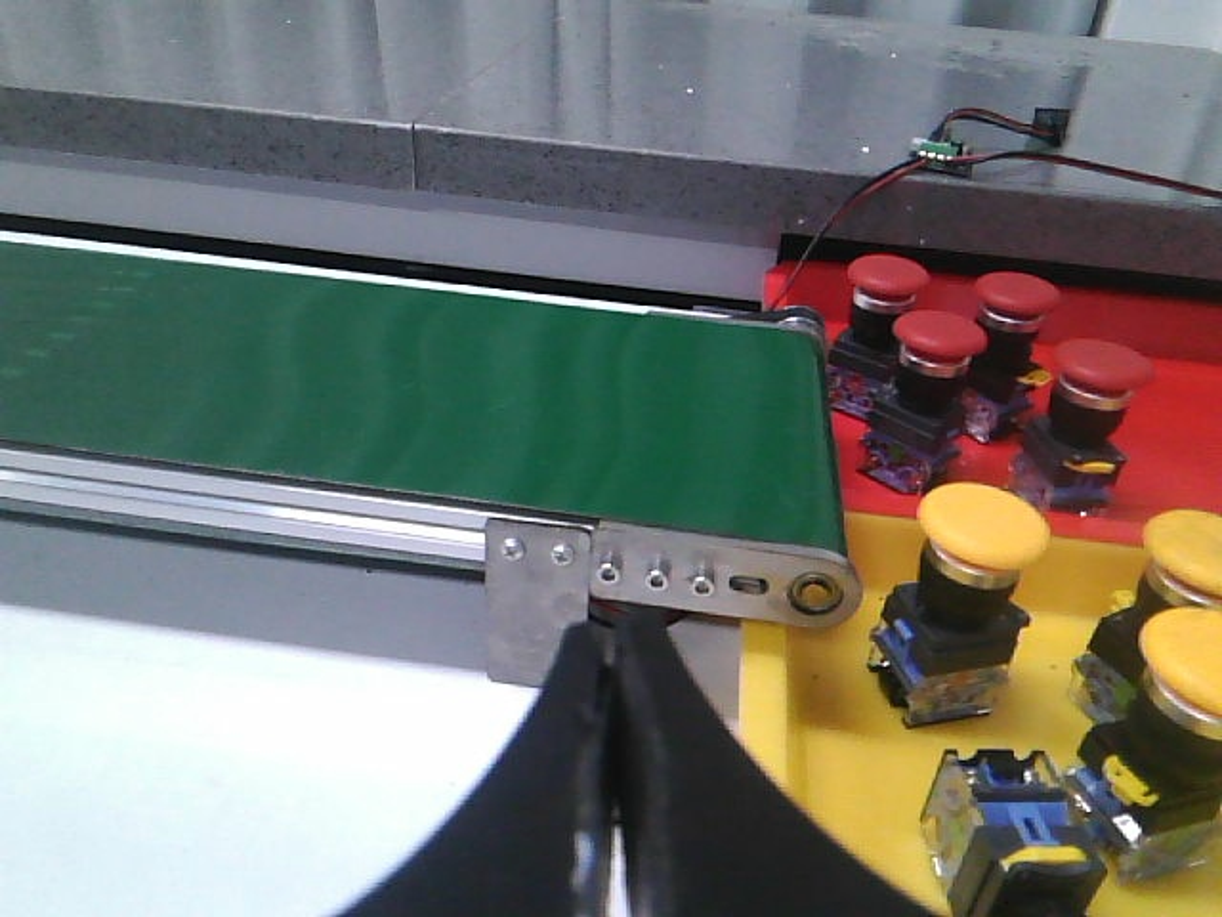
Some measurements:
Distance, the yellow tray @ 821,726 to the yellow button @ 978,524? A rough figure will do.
Looks like 9 cm.
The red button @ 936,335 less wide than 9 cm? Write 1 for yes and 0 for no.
1
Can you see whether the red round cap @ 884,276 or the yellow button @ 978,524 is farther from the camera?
The red round cap.
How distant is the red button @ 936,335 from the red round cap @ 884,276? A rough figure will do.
About 6 cm.
